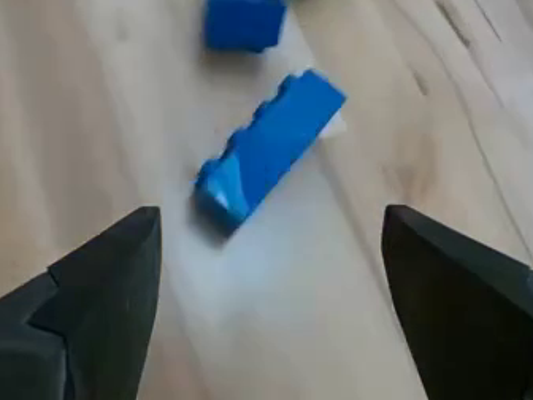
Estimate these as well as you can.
Input: Robot, is the slanted blue block at (270, 151) under 4 cm from your finger tips? (yes/no)
Output: No
